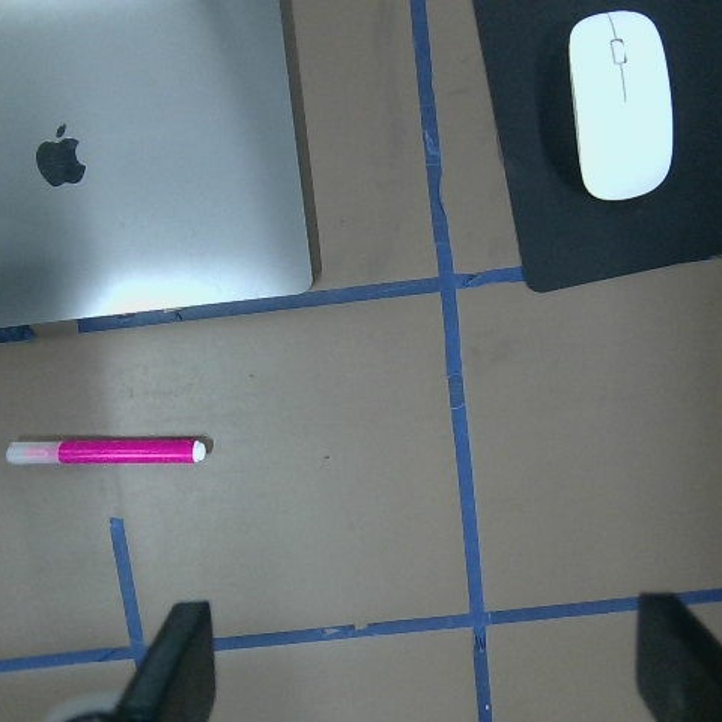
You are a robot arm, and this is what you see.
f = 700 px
The mouse located at [617, 56], relative to the gripper: left side or right side? Return JSON. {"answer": "right"}
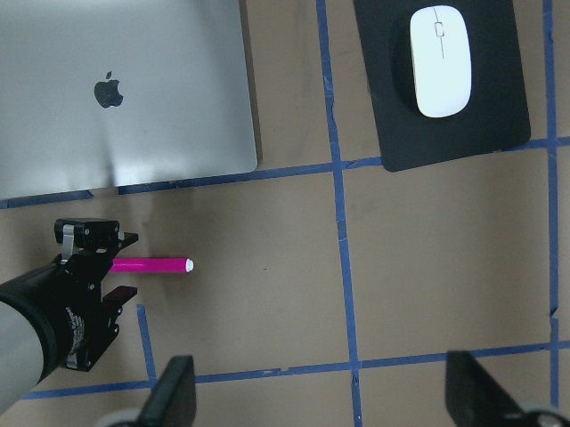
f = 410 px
The mouse located at [438, 30], relative to the gripper: left side or right side? Return JSON. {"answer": "right"}
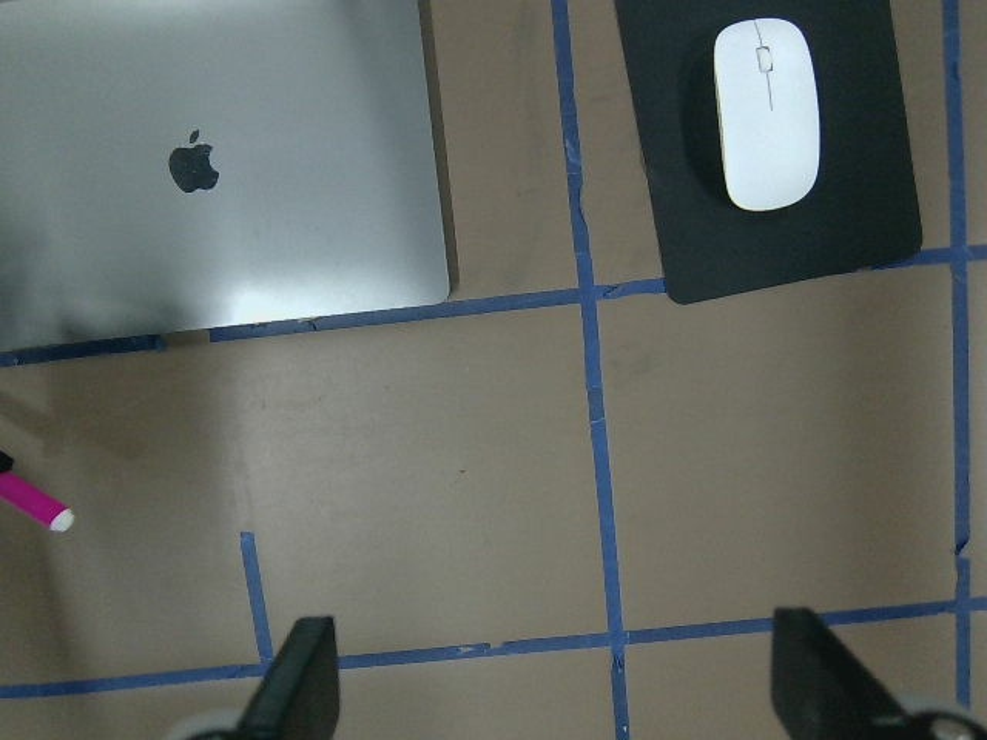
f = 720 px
The mouse located at [762, 57], relative to the gripper: left side or right side? Return JSON. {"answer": "right"}
